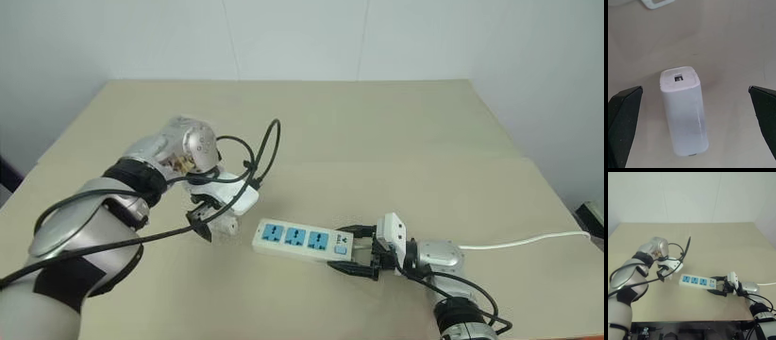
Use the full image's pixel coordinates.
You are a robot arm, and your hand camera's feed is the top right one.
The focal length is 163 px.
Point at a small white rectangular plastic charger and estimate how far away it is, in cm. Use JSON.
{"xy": [683, 109], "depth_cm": 9.1}
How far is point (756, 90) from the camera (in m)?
0.10
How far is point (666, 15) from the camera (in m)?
0.10
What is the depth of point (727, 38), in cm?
11.3
